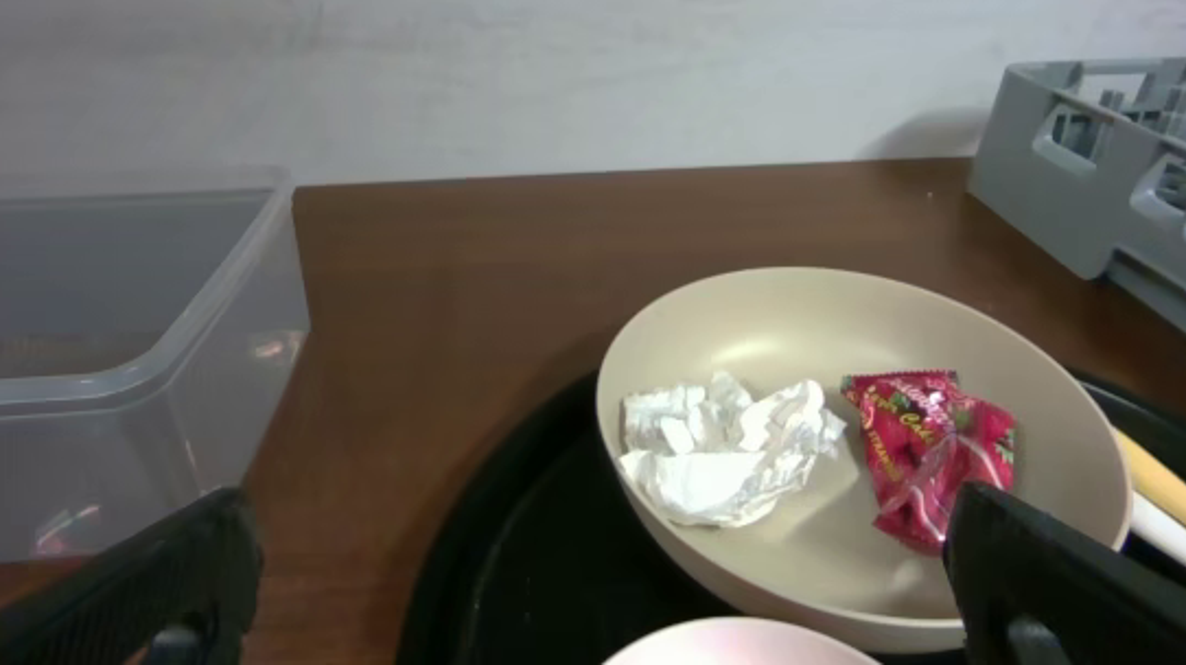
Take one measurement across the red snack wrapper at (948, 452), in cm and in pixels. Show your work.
Real size ≈ 5.9 cm
Edge pixels: (870, 471), (1013, 437)
Size in the image = sqrt((1013 - 870)^2 + (471 - 437)^2) = 147 px
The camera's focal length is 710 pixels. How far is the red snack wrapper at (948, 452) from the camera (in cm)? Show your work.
Distance = focal length * real size / size in the image = 710 * 5.9 / 147 = 28.5 cm
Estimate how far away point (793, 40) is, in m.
0.571
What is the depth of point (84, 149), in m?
0.560
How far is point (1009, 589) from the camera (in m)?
0.081
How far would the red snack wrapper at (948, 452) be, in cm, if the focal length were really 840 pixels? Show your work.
Distance = focal length * real size / size in the image = 840 * 5.9 / 147 = 33.7 cm
